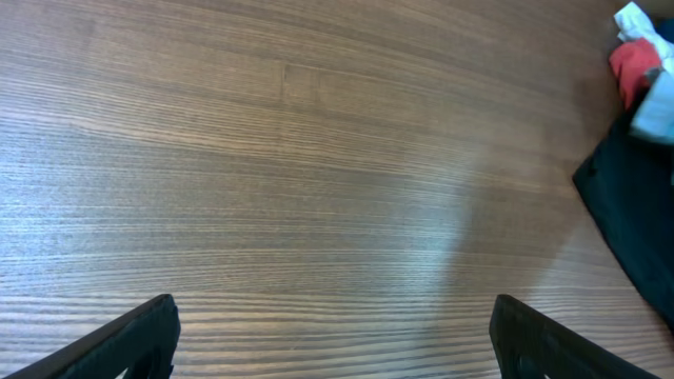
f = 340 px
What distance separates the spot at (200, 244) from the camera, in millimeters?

Close to 278 millimeters.

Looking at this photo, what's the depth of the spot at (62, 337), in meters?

Its depth is about 0.233 meters.

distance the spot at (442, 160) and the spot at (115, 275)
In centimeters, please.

Roughly 33.2 centimeters in a straight line.

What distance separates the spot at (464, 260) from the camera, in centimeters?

37.4 centimeters from the camera.

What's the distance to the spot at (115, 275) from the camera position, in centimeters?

Maybe 25.2 centimeters.

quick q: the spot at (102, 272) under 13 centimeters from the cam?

no

